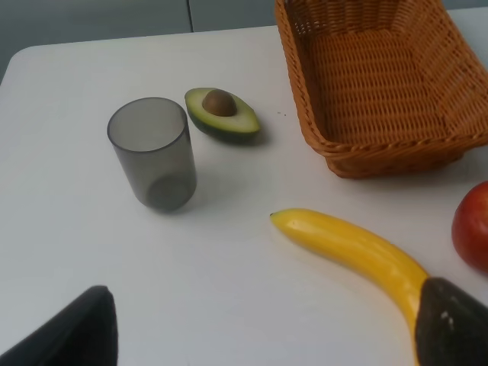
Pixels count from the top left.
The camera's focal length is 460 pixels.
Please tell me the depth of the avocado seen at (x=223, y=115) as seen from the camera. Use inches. Roughly 19.5 inches.
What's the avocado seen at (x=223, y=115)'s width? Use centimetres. Roughly 5.1 centimetres.
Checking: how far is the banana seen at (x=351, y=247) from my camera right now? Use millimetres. Roughly 394 millimetres.
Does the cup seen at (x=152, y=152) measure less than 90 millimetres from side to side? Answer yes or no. Yes.
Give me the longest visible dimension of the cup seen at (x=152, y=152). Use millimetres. Roughly 109 millimetres.
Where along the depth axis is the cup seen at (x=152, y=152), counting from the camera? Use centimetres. Roughly 38.1 centimetres.
